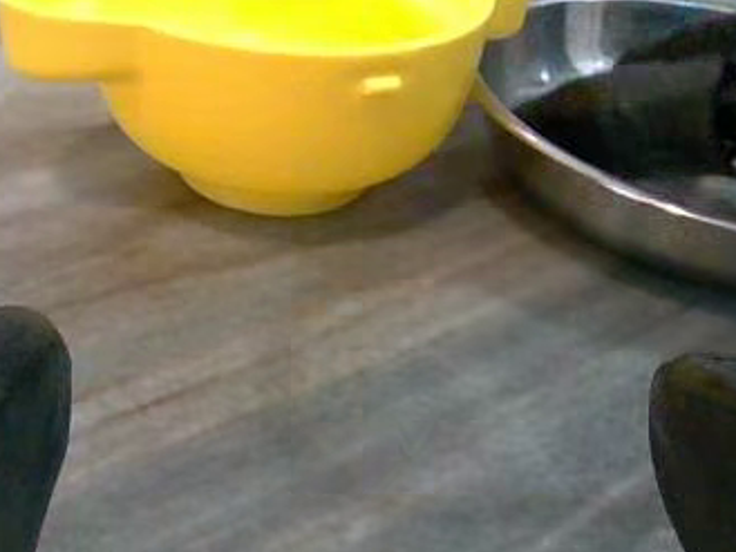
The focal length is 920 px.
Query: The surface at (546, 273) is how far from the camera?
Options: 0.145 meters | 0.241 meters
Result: 0.241 meters
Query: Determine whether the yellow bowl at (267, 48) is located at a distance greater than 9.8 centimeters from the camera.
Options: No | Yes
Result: Yes
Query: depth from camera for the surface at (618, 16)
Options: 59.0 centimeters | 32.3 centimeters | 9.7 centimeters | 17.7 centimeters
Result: 32.3 centimeters
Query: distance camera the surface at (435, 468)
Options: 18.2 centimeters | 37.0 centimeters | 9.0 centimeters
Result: 18.2 centimeters
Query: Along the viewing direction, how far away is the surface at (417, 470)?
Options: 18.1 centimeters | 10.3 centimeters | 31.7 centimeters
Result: 18.1 centimeters
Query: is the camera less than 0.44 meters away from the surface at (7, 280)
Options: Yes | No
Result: Yes
